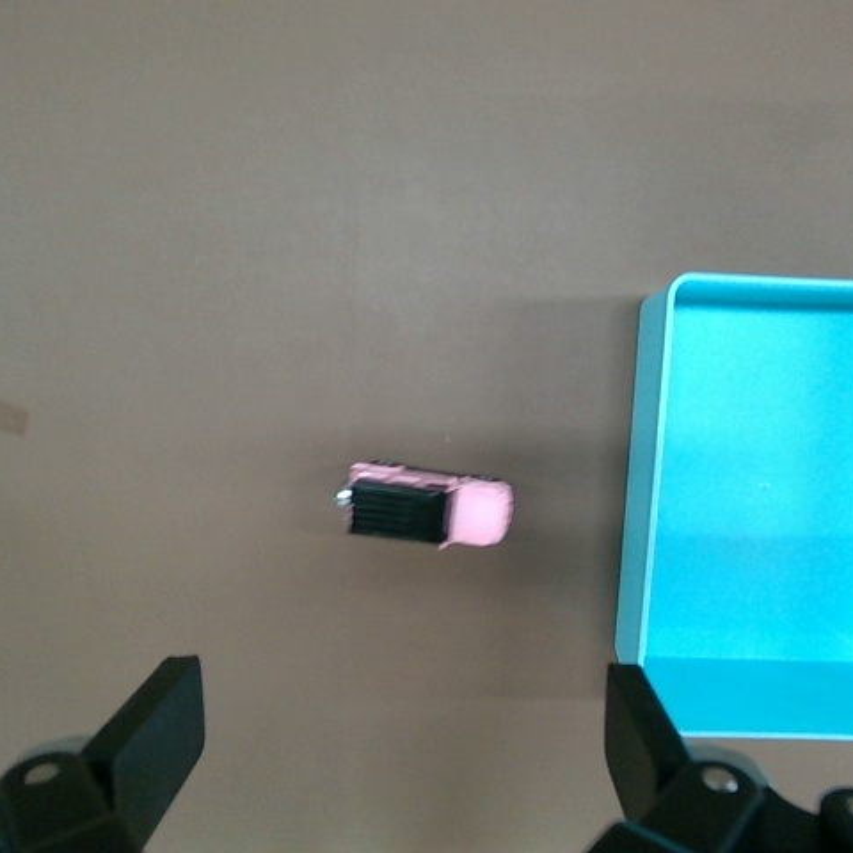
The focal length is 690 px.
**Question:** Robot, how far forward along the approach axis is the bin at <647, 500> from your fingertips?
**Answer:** Approx. 12.2 inches

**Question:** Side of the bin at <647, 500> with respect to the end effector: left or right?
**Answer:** Right

